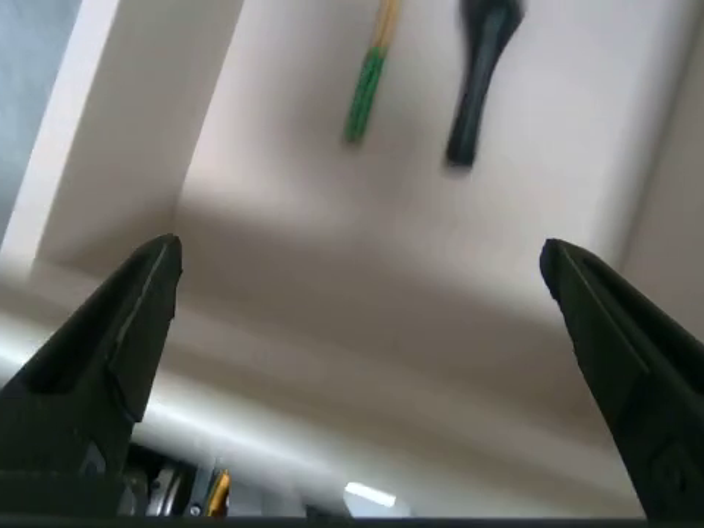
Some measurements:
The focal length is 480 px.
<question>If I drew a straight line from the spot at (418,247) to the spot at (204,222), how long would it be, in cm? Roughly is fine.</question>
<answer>16 centimetres</answer>
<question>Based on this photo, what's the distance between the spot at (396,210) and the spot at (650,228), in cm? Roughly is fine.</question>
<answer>17 centimetres</answer>
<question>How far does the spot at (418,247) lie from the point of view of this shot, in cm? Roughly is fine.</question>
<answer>37 centimetres</answer>
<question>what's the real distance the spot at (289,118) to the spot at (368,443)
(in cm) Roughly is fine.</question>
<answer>26 centimetres</answer>
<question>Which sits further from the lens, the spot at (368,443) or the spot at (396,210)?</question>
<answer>The spot at (396,210)</answer>
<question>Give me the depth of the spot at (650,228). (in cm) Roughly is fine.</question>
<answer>33 centimetres</answer>
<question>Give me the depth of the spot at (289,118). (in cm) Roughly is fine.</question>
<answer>37 centimetres</answer>
